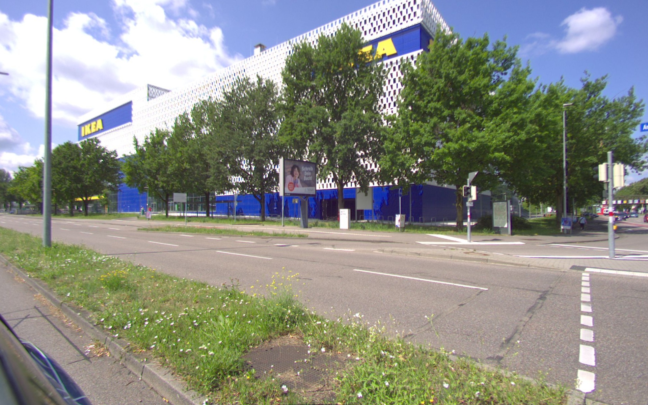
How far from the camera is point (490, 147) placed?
2181 centimetres

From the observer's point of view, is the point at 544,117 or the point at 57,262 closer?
the point at 57,262

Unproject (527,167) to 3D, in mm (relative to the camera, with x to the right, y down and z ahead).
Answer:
(15224, -2408, 24629)

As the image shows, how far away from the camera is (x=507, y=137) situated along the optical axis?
21.8m

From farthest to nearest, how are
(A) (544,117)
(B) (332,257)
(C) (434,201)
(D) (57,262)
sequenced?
(C) (434,201)
(A) (544,117)
(B) (332,257)
(D) (57,262)

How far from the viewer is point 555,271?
801cm

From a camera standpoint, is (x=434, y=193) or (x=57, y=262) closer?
(x=57, y=262)

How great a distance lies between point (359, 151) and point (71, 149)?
61239 millimetres

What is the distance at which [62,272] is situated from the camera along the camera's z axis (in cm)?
715

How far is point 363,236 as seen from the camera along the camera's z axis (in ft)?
71.2

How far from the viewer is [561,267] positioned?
8333mm

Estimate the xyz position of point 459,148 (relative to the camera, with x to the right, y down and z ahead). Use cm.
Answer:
(910, -332, 2173)

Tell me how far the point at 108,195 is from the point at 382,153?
54473 millimetres

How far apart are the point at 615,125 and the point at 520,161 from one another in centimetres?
899

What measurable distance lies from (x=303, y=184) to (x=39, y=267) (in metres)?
20.6

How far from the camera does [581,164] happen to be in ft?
99.5

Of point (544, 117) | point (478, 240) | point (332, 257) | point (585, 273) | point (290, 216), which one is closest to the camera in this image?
point (585, 273)

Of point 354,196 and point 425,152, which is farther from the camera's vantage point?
point 354,196

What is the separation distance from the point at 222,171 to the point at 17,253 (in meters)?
25.3

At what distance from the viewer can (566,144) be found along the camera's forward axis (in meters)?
28.3

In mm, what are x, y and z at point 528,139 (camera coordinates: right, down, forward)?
(14535, -4147, 23384)

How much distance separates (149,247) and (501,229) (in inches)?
875

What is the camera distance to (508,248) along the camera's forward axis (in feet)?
51.7
